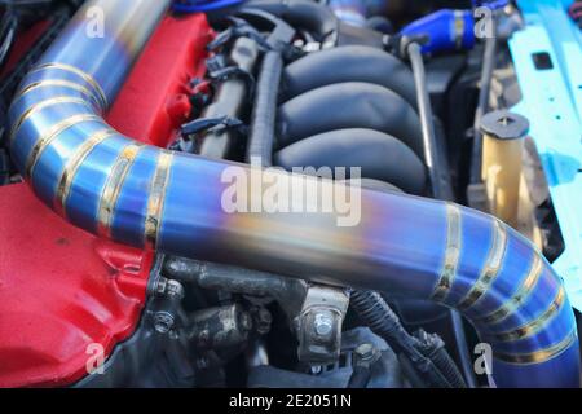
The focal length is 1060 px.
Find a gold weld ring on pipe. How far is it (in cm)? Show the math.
Location: (449, 254)
Edges: (442, 300), (457, 206)
Apparent size = √((457 - 442)² + (300 - 206)²) = 95 px
Actual size ≈ 7.6 cm
Depth = focal length · actual size / apparent size = 1060 · 7.6 / 95 = 84.8 cm
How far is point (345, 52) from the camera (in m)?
1.145
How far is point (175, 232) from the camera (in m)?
0.843
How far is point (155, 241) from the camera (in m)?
0.853
